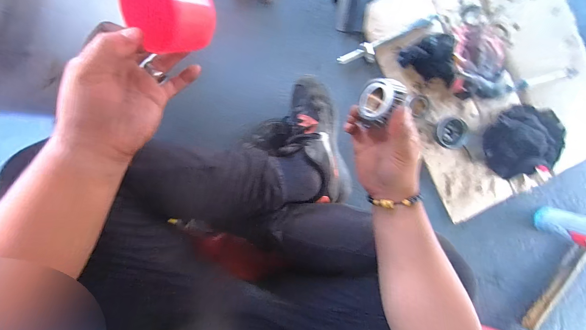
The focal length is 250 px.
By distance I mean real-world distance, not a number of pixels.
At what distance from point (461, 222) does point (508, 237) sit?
0.423 feet

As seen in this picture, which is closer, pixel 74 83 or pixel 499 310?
pixel 74 83

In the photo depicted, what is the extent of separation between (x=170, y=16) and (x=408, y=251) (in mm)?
357

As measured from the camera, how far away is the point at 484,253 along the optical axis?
0.632m

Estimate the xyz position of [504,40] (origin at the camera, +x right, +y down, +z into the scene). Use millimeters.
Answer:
(492, -288, 573)

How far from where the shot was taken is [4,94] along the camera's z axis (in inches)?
10.88

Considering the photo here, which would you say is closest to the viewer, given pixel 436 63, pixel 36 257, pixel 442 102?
pixel 36 257

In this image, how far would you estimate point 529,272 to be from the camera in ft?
2.071

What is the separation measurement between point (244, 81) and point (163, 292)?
450 millimetres

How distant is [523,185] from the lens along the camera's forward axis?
0.605 m

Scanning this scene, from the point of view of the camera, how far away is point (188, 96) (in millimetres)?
557

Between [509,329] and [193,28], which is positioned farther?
[509,329]

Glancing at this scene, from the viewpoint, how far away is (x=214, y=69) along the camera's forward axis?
565 millimetres

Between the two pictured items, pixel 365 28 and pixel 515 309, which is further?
pixel 515 309

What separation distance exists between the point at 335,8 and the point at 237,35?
0.228 metres

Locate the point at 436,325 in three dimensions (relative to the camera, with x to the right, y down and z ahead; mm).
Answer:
(179, 201, 309)

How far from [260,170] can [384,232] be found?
0.215 m

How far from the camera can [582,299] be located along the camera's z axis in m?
0.650

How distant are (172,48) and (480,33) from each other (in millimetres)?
661

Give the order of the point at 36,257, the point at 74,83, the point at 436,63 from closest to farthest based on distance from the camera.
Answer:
the point at 74,83 < the point at 36,257 < the point at 436,63

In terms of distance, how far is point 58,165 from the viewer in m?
0.222

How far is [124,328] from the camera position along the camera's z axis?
12.08 inches

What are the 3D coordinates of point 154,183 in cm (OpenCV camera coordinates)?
(-19.8, 2.6, 35.2)
